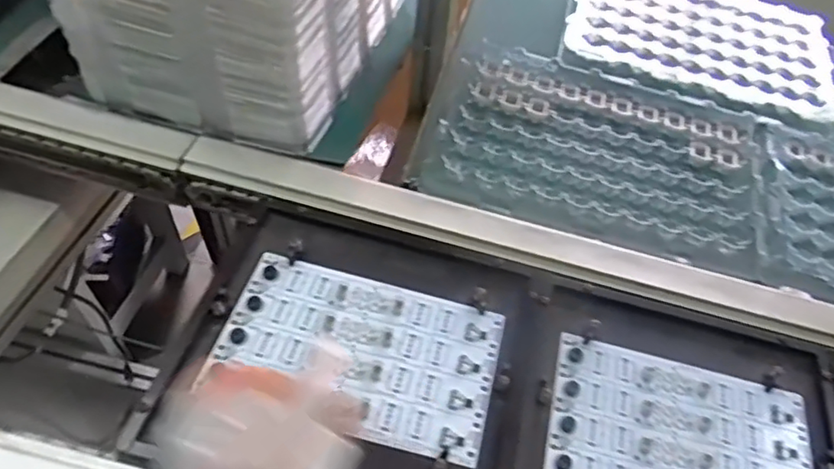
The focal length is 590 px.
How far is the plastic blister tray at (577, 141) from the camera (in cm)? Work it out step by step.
Opposite edges: (443, 118), (756, 214)
True size ~ 34.7 cm
Size in the image = sqrt((756 - 443)**2 + (214 - 118)**2) = 327 px
Depth = focal length * true size / size in the image = 590 * 34.7 / 327 = 62.6 cm
